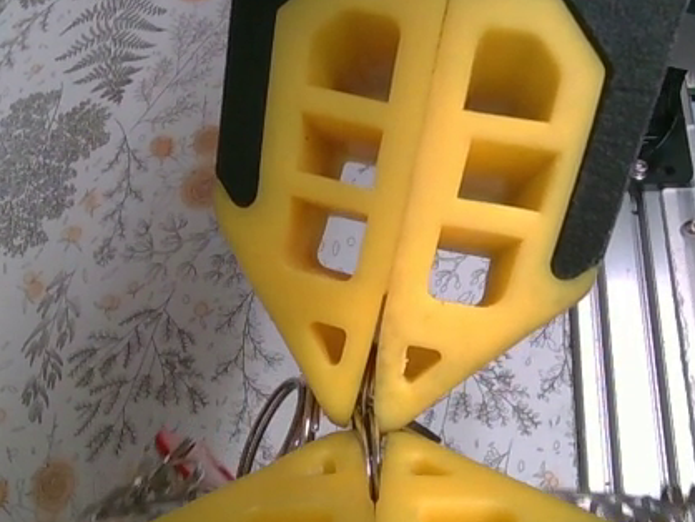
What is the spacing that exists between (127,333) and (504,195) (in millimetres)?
393

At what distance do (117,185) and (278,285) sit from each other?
17.54 inches

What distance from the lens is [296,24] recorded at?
3.12 inches

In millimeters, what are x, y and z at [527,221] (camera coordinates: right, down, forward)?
(22, -5, 80)

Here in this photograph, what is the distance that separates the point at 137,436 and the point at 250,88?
37.6 cm

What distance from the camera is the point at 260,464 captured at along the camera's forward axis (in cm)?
39.4

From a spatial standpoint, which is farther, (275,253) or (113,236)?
(113,236)

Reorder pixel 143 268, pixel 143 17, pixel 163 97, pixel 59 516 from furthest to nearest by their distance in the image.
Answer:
pixel 143 17 > pixel 163 97 > pixel 143 268 > pixel 59 516

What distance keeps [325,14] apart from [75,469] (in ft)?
1.328

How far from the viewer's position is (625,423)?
0.370 m

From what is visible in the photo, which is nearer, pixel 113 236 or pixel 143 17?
pixel 113 236

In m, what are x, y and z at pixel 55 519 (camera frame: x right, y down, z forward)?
(-0.176, 0.156, 0.401)

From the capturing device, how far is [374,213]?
3.28 inches

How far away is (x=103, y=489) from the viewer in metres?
0.403

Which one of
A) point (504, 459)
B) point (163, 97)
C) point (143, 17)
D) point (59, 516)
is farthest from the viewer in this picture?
point (143, 17)

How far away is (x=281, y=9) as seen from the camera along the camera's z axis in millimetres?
79

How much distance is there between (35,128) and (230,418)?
30.5 centimetres

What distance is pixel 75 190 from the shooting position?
1.643 ft

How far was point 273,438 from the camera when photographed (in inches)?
15.74

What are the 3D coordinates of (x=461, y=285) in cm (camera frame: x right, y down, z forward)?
(7.4, 1.5, 41.9)

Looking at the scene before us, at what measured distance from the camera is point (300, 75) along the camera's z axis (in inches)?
3.18

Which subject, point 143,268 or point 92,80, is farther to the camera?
point 92,80

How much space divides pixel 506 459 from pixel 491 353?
1.023 feet
